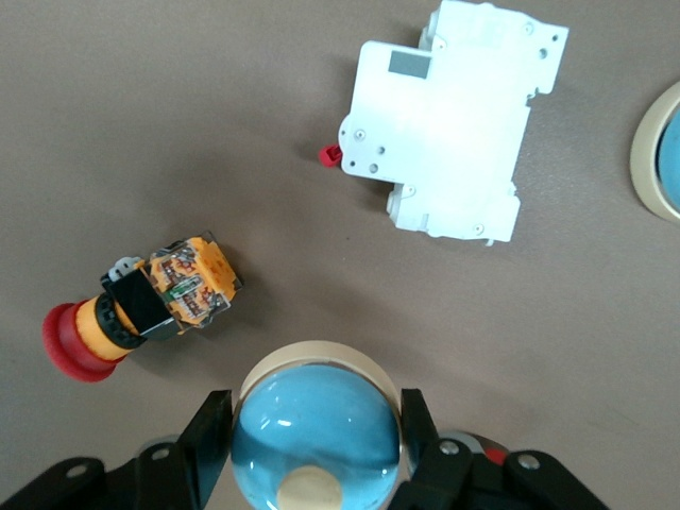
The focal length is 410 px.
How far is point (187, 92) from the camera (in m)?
0.17
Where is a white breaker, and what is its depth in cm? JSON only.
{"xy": [432, 126], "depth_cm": 14.1}
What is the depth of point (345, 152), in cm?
14.5
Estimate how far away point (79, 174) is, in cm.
18.5
